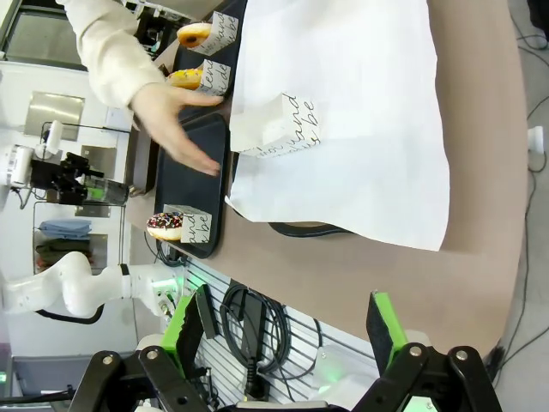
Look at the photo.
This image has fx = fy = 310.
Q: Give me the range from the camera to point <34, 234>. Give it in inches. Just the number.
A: 124.2
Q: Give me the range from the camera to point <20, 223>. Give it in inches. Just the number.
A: 118.8
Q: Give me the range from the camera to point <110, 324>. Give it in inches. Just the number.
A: 145.9
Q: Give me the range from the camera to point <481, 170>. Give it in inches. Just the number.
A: 8.6
